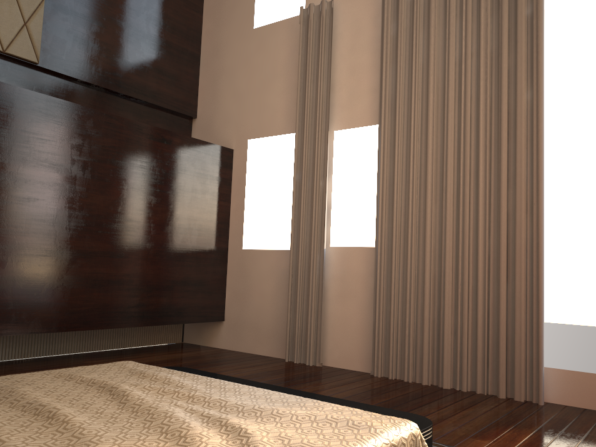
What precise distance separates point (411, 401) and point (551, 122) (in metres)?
2.57

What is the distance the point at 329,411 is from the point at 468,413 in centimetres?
196

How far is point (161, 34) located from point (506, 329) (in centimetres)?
441

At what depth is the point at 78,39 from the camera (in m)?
5.03

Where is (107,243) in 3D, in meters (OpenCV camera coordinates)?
(-1.57, 0.17, 4.57)

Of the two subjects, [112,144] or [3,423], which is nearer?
[3,423]

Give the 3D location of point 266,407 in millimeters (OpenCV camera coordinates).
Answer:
(-99, 572, 1732)

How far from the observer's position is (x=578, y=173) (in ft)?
14.5

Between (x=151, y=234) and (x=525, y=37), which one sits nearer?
(x=525, y=37)

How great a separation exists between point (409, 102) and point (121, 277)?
2.82 metres

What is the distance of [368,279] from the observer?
472cm

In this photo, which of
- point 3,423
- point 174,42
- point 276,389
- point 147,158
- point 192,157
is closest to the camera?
point 3,423

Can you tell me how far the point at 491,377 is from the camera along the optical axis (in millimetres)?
4005

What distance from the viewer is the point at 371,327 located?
4665mm

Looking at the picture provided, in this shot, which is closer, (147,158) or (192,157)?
(147,158)

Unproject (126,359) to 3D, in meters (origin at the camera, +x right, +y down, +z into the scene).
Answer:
(-1.47, 1.17, 4.75)

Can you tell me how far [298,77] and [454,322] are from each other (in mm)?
2658

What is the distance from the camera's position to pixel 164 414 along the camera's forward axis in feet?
5.23

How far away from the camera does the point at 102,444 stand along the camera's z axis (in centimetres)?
132

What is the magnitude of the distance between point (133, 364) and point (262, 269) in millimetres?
3023

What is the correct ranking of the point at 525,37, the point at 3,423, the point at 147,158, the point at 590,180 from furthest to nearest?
the point at 147,158
the point at 590,180
the point at 525,37
the point at 3,423

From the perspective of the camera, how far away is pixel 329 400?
216cm

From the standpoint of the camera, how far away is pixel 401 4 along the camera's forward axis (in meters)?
4.66
